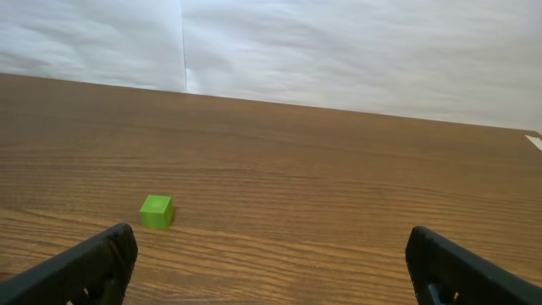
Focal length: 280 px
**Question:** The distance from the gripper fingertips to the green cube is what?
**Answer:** Something like 240mm.

